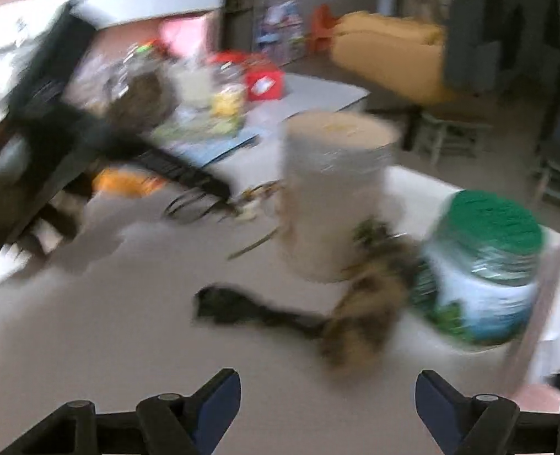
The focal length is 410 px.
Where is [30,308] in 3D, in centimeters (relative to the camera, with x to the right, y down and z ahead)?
(-18.3, 5.2, 25.4)

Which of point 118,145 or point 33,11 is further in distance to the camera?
point 33,11

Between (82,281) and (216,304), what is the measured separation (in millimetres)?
112

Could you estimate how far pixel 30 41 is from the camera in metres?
0.53

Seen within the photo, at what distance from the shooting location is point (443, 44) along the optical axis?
1.52 metres

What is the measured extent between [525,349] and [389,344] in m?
0.09

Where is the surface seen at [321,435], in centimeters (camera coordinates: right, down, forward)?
(1.9, 10.4, 18.7)

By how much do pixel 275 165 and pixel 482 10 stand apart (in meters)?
1.44

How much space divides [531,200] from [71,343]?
1.79 meters

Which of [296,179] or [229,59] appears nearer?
[296,179]

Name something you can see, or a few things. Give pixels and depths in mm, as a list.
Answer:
- mottled brown furry scrunchie (359, 305): 209 mm
- green-lidded jar (483, 271): 200 mm

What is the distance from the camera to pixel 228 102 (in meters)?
0.91

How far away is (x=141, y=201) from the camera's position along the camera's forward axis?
37.5cm

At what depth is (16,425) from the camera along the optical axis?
177 millimetres

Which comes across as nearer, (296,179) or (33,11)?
(296,179)

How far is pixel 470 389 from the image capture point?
0.677ft

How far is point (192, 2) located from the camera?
2.08m

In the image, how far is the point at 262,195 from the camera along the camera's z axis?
379 mm
